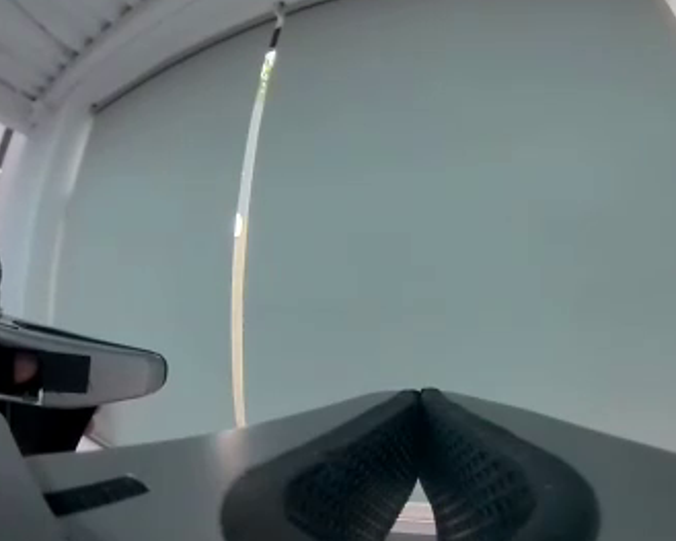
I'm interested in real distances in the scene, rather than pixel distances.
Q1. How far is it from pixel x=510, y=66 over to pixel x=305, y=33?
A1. 0.969m

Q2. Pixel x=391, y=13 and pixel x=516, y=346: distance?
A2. 1.410m

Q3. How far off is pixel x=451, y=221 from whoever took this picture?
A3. 0.883m

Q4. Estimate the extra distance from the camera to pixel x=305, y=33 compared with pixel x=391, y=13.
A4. 0.178m

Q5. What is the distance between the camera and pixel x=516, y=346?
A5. 0.769m

